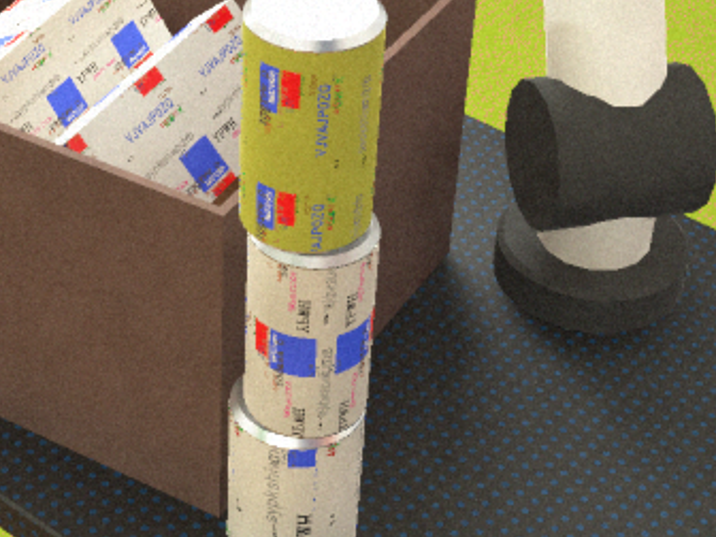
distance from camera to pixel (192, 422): 1.030 m
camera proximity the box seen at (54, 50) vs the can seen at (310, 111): The can
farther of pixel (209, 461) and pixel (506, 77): Pixel (506, 77)
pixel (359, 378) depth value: 0.949 m
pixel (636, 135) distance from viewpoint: 1.149 m
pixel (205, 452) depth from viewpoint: 1.039 m
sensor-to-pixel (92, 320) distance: 1.025 m
